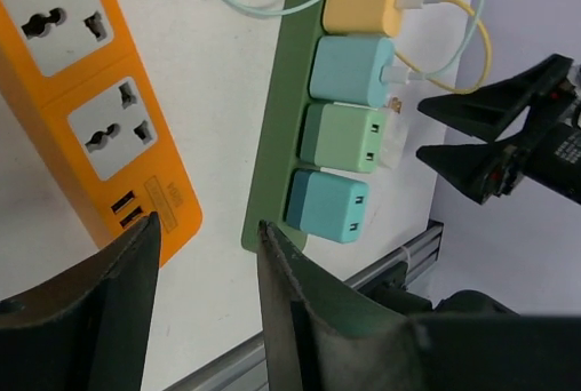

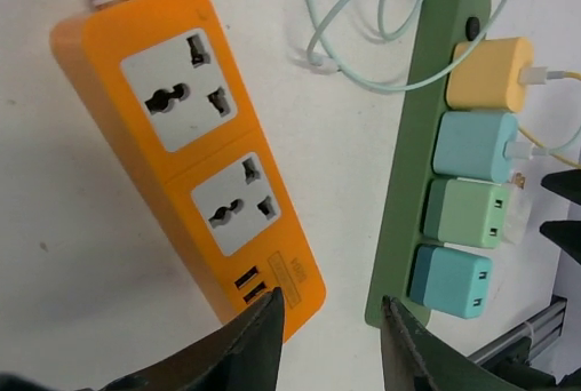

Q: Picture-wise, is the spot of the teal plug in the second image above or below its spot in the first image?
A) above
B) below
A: B)
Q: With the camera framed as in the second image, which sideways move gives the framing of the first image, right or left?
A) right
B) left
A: A)
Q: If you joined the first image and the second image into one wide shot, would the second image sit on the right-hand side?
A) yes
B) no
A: B)
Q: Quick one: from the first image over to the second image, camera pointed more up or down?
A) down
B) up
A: B)
